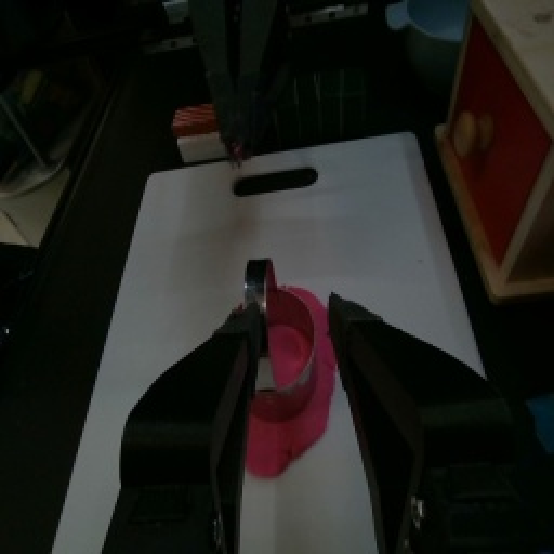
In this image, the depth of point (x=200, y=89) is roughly 45cm.
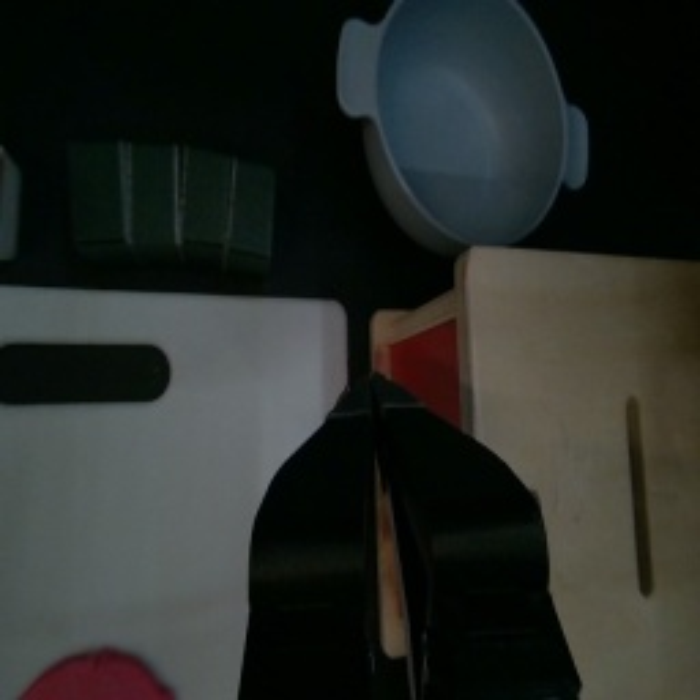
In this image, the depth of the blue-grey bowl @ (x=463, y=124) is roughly 30cm.
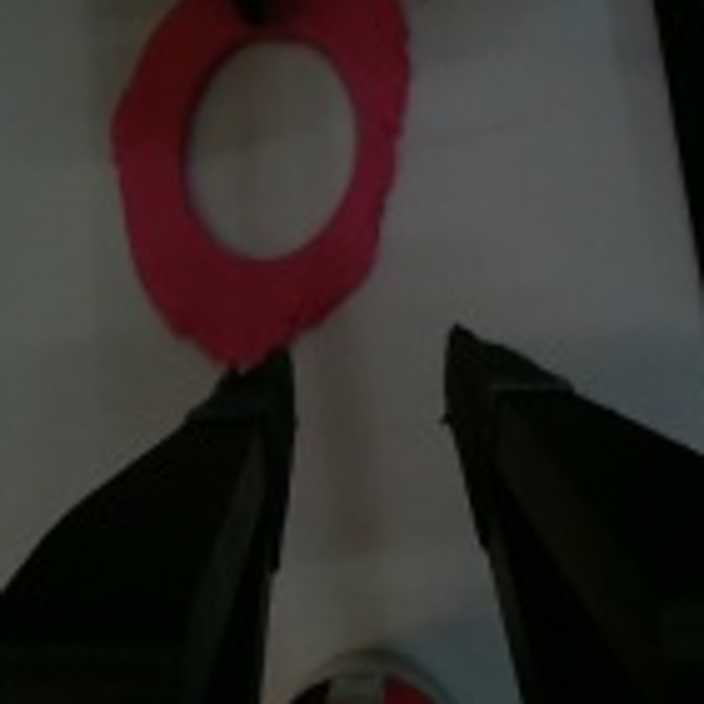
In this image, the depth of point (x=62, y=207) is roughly 24cm.
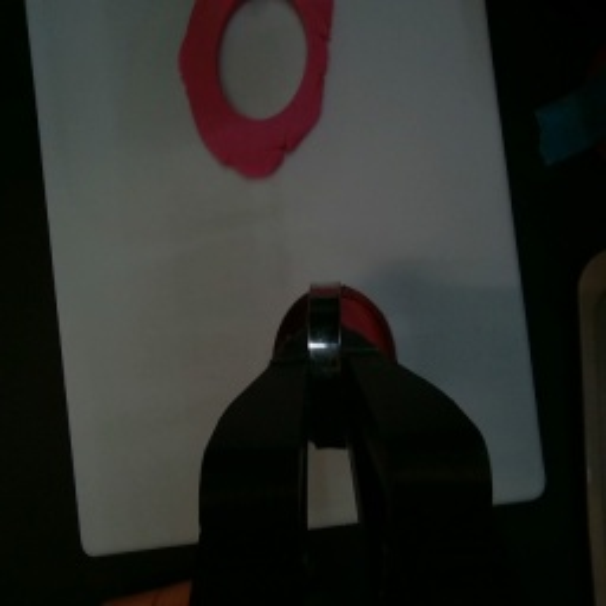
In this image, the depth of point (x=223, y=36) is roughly 21cm.
